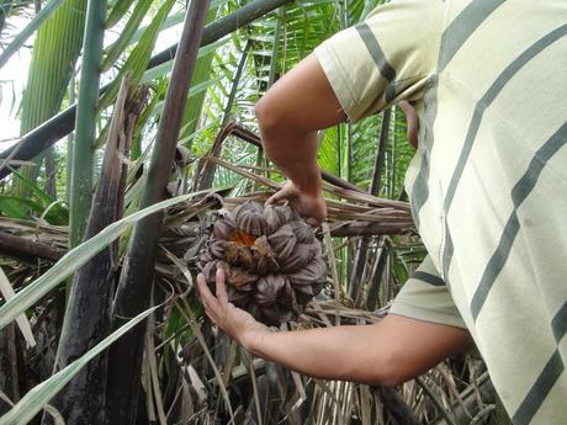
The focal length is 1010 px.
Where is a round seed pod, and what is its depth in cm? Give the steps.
Pixel: (265, 261)
Opposite edges: (217, 221), (310, 299)
Size in the image = √((310 − 217)² + (299 − 221)²) = 121 px
Actual size ≈ 25.0 cm
Distance from the camera = focal length × actual size / size in the image = 1010 × 25.0 / 121 = 208.7 cm
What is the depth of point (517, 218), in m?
1.674
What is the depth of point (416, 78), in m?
1.812
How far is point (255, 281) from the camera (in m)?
2.078
